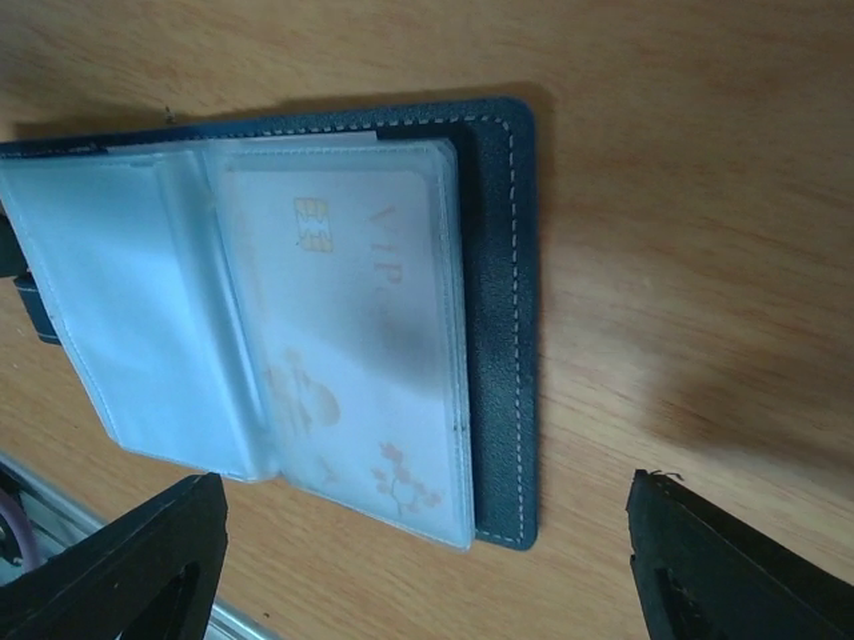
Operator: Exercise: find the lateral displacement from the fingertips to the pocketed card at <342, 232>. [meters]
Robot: left 0.017
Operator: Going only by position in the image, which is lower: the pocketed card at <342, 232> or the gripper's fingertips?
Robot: the gripper's fingertips
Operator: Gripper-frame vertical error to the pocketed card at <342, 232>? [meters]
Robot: up 0.041
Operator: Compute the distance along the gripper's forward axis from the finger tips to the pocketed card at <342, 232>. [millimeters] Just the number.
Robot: 30
